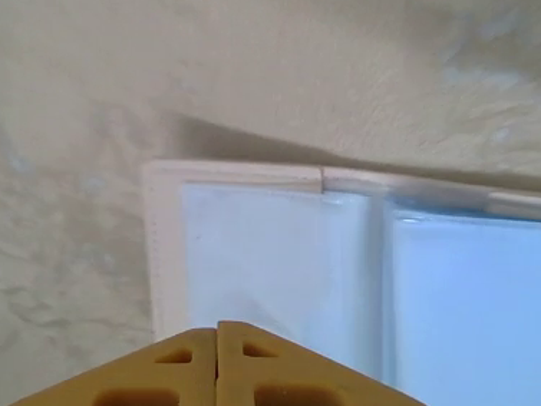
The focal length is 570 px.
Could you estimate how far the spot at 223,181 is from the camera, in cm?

about 17.3 centimeters

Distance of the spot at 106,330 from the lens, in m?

about 0.247 meters

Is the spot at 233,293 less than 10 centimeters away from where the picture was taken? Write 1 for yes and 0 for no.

0

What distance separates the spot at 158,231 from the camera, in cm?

about 19.2 centimeters

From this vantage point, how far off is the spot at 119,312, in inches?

about 9.3 inches

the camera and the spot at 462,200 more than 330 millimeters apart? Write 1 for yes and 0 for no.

0

